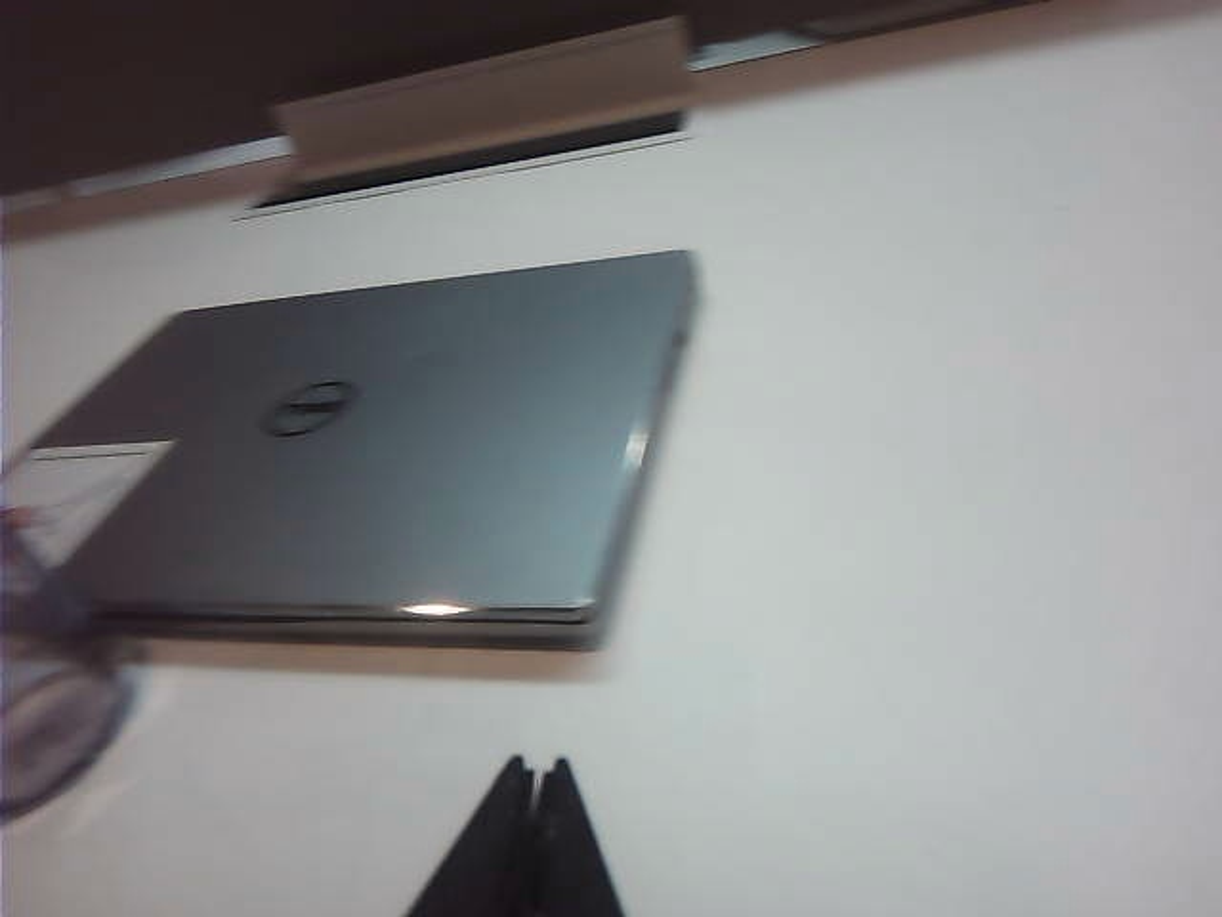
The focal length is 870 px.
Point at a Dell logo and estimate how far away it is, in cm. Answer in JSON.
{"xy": [319, 402], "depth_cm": 39.4}
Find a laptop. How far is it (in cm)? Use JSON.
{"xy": [396, 463], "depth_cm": 33.9}
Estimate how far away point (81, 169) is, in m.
0.898
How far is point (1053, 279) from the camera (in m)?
0.362
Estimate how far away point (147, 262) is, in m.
0.695
